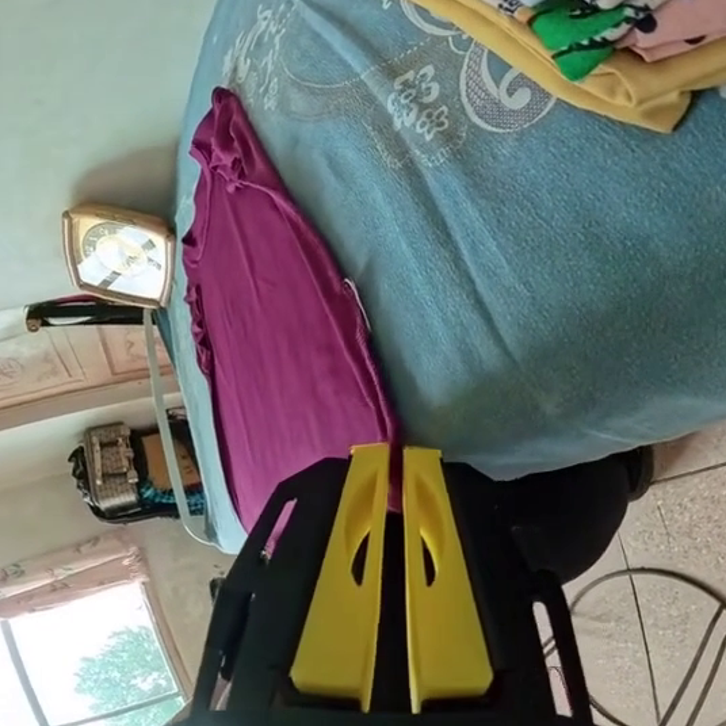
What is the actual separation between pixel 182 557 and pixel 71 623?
159.9cm

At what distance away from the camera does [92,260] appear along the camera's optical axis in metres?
1.474

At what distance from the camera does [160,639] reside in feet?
9.912

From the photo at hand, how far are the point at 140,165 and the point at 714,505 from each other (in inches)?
81.56

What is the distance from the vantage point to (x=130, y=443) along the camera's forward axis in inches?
121.70

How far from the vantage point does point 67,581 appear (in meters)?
2.912

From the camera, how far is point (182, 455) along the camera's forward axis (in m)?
3.331

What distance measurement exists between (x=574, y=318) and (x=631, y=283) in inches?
1.25

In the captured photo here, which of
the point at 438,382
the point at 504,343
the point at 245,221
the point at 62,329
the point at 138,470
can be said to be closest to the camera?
the point at 504,343

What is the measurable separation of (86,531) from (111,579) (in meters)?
0.587

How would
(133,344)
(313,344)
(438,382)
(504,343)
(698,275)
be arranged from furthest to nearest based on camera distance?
(133,344)
(313,344)
(438,382)
(504,343)
(698,275)

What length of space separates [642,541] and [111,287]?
7.475ft

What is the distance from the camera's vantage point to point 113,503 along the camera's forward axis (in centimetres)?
278.8

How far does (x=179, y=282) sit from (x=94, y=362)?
5.317 feet

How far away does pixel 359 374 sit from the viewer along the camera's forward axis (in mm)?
296

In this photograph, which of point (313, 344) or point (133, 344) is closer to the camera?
point (313, 344)

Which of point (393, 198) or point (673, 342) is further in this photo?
point (393, 198)

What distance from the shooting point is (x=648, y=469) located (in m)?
0.743

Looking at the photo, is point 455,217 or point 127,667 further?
point 127,667

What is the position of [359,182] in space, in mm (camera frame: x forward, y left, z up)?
(312, 5, 153)

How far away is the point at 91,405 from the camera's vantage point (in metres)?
2.711

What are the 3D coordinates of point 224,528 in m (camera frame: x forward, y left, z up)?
(1.204, 0.502, -0.555)

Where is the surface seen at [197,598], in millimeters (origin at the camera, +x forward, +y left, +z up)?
(3394, 1891, -2423)
